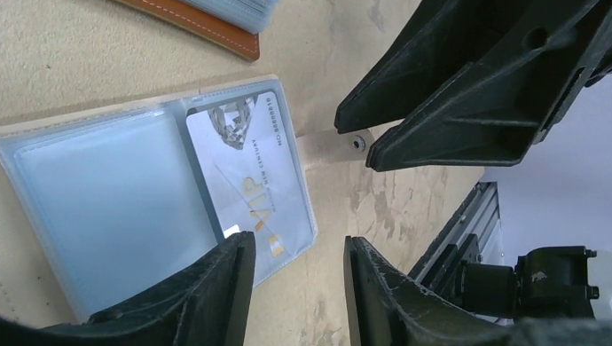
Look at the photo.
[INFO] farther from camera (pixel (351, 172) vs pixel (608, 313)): pixel (608, 313)
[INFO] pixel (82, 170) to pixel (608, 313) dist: 45.2 centimeters
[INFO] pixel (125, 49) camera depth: 15.8 centimeters
